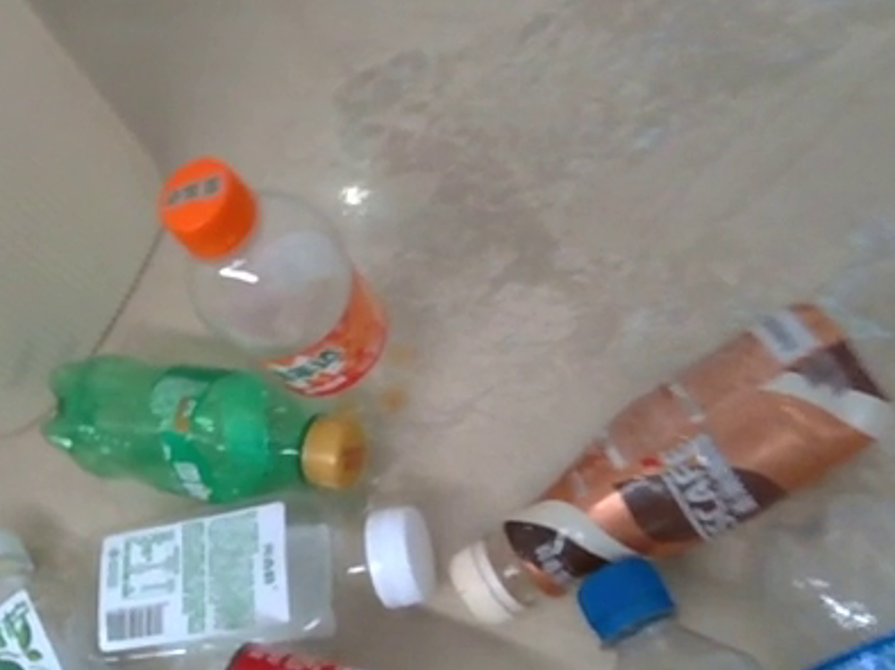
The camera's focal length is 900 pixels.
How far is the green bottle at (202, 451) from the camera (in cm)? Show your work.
Physical span: about 5.9 cm
Opposite edges: (196, 497), (215, 369)
Span in pixels = sqrt((215 - 196)^2 + (497 - 369)^2) = 129 px
Distance from the camera = focal length * physical span / span in pixels = 900 * 5.9 / 129 = 41.2 cm
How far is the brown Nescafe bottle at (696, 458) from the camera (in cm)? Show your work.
Physical span: about 16.2 cm
Opposite edges: (466, 605), (857, 357)
Span in pixels = sqrt((857 - 466)^2 + (605 - 357)^2) = 463 px
Distance from the camera = focal length * physical span / span in pixels = 900 * 16.2 / 463 = 31.5 cm
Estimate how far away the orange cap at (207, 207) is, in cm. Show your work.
Physical span: about 3.3 cm
Opposite edges: (173, 173), (242, 242)
Span in pixels = sqrt((242 - 173)^2 + (242 - 173)^2) = 98 px
Distance from the camera = focal length * physical span / span in pixels = 900 * 3.3 / 98 = 30.3 cm
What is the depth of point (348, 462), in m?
0.383
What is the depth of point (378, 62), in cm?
51.0
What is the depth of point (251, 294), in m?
0.328
